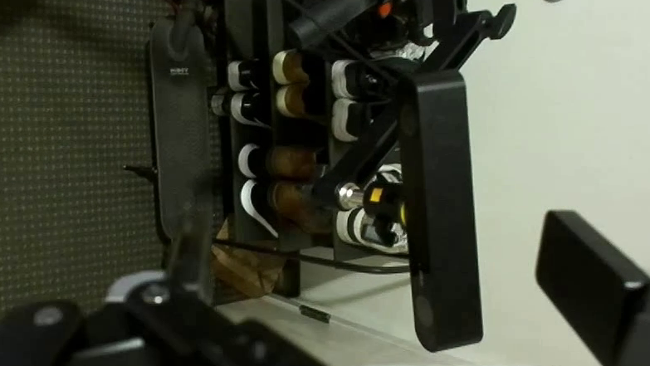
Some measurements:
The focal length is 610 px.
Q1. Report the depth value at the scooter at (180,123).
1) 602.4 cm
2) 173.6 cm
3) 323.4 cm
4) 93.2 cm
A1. 2

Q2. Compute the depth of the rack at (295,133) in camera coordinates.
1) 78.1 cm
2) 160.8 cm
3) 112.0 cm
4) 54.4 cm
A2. 2

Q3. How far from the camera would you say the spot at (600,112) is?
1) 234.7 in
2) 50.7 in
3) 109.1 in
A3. 2

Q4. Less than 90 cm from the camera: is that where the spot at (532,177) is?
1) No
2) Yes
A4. 1

